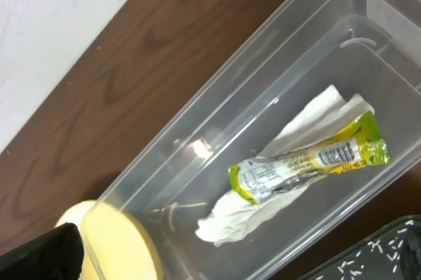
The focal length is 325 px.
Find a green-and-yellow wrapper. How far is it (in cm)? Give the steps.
Location: (310, 160)
Edge pixels: (236, 192), (381, 135)
Size in pixels = sqrt((381 - 236)**2 + (192 - 135)**2) = 156 px
Physical size ~ 13.1 cm
Depth = focal length * physical size / size in pixels = 325 * 13.1 / 156 = 27.3 cm
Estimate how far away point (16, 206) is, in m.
0.485
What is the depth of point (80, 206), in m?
0.413
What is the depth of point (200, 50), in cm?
37.4
